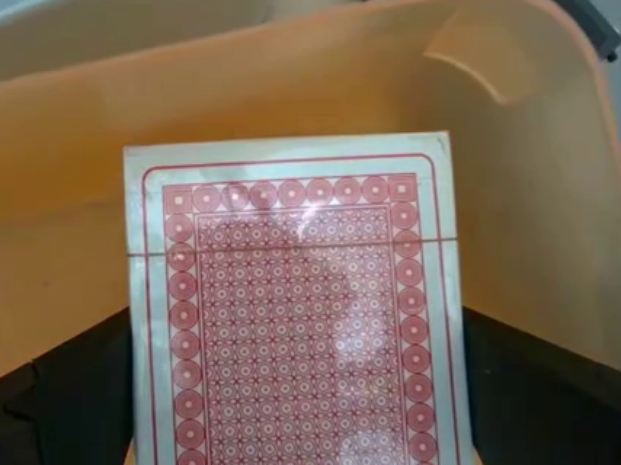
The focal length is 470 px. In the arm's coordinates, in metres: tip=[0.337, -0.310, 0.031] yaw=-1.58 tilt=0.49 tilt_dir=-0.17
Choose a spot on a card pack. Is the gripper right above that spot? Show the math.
Card pack: at (298, 282)
Going straight down, the gripper lands at: (293, 323)
Offset right in the image ≈ -0.002 m
Offset up in the image ≈ 0.009 m
Image right, in the arm's axes = (cos(yaw), sin(yaw)) = (cos(-1.58), sin(-1.58)) = (-0.009, -1.000)
Image up, in the arm's axes = (-sin(yaw), cos(yaw)) = (1.000, -0.009)
Move = offset right × image right + offset up × image up = -0.002 × (-0.009, -1.000) + 0.009 × (1.000, -0.009) = (0.009, 0.002) m
New position = tip + move = (0.337, -0.310) + (0.009, 0.002) = (0.346, -0.308) m
Distance to move = √(0.009² + 0.002²) = 0.009 m
Lined up (within 0.02 m)? 0.009 < 0.02, so yes
